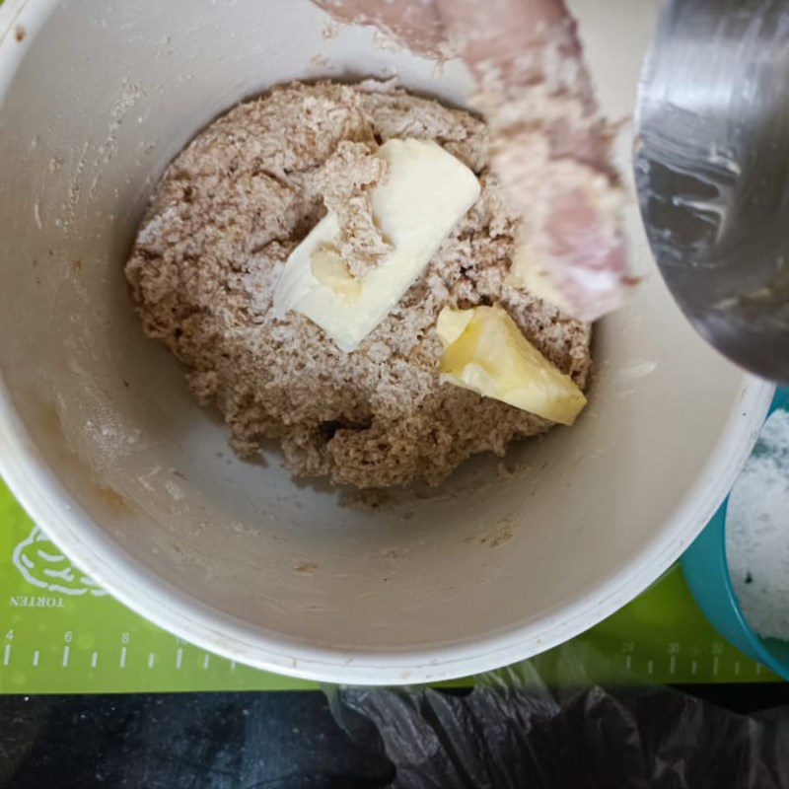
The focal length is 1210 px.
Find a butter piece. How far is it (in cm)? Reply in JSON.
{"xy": [400, 222], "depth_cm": 45.9}
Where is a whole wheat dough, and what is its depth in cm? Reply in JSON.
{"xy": [291, 358], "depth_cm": 47.7}
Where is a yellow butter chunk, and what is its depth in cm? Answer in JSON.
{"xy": [503, 364], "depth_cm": 44.1}
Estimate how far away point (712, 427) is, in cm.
39.5
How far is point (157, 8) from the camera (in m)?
0.43
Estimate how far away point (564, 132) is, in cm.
43.6
